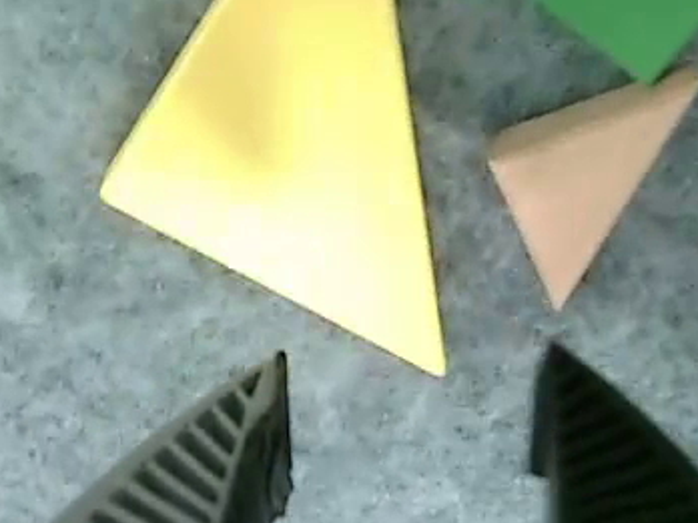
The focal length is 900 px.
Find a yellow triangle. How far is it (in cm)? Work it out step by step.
Location: (299, 141)
Endpoints: (138, 118), (406, 80)
Apparent span = √((406 - 138)² + (118 - 80)²) = 271 px
Physical span ≈ 4.1 cm
Depth = focal length × physical span / apparent span = 900 × 4.1 / 271 = 13.6 cm
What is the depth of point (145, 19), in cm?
13.4
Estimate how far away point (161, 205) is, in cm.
14.4
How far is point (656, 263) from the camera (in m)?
0.17
